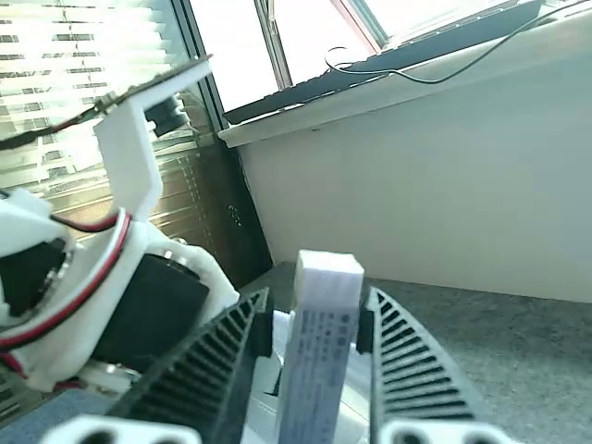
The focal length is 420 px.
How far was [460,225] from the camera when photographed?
0.49 m

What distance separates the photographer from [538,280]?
0.45 m

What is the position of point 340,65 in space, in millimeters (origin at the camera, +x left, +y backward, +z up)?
(-38, -472, 177)

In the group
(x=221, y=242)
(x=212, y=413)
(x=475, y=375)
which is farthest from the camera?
(x=221, y=242)

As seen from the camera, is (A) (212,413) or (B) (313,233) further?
(B) (313,233)

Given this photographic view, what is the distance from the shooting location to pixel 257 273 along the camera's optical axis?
79.7 centimetres

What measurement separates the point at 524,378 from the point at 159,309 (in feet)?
1.07

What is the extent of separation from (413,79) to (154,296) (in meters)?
0.35

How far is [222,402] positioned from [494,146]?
1.358 feet

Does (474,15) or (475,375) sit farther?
(474,15)

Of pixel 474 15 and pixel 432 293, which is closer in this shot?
pixel 432 293

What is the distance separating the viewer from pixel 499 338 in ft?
1.32

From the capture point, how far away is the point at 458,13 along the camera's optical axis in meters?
0.83

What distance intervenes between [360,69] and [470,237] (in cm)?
22.7

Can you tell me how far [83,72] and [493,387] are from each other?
2.169 ft

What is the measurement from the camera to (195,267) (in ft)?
0.47

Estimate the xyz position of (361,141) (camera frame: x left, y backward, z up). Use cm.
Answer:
(-7.0, -54.3, 10.6)

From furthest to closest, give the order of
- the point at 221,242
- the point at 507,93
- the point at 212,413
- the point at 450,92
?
the point at 221,242
the point at 450,92
the point at 507,93
the point at 212,413

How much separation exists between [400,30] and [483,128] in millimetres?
604

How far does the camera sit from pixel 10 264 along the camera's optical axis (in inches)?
4.66

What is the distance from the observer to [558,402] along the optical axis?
31.2cm

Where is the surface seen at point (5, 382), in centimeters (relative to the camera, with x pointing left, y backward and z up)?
(40.3, -55.3, -21.4)

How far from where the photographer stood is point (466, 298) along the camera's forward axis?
1.597 feet
